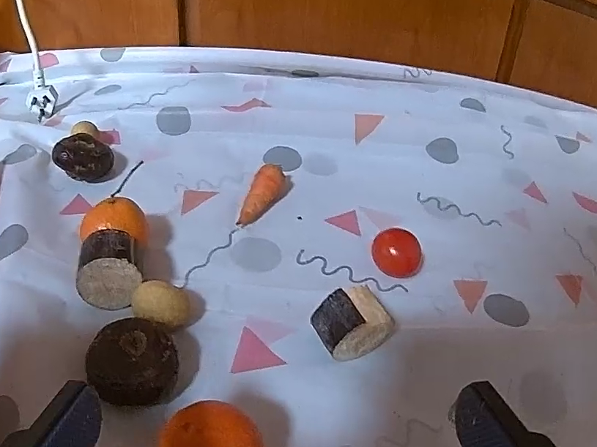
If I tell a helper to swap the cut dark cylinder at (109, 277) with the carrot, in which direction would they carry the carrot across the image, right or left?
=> left
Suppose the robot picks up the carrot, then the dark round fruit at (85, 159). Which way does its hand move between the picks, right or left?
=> left
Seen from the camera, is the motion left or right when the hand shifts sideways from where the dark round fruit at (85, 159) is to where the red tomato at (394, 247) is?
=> right
